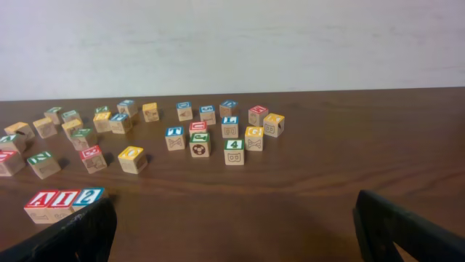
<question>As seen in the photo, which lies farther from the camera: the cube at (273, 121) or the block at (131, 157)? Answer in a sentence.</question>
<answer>Of the cube at (273, 121) and the block at (131, 157), the more remote from the camera is the cube.</answer>
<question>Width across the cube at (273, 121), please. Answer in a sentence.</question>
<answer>The breadth of the cube at (273, 121) is about 3.6 centimeters.</answer>
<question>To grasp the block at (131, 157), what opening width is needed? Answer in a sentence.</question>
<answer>The block at (131, 157) is roughly 4.0 centimeters across.</answer>
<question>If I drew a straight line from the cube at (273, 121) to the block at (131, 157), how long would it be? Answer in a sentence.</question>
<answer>The block at (131, 157) lies at a distance from the cube at (273, 121) of about 24.5 centimeters.</answer>
